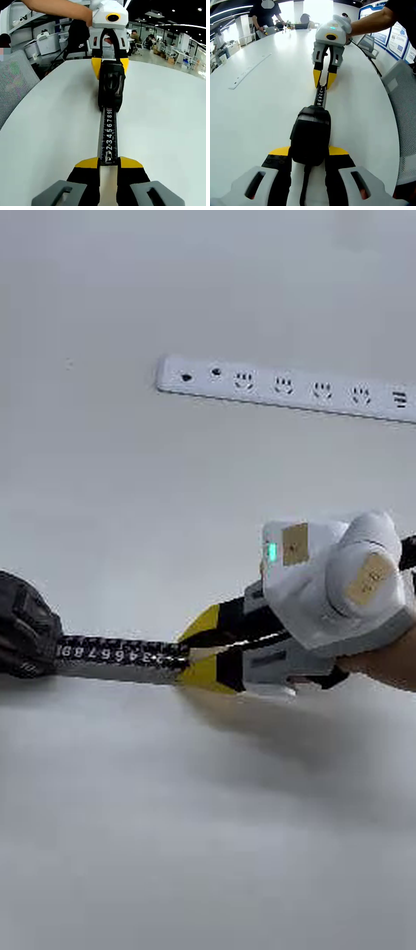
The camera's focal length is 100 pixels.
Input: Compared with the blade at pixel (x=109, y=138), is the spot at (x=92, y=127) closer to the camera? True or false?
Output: false
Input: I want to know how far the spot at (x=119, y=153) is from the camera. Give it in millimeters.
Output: about 133 millimeters
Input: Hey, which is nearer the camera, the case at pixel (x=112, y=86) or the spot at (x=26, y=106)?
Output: the case at pixel (x=112, y=86)
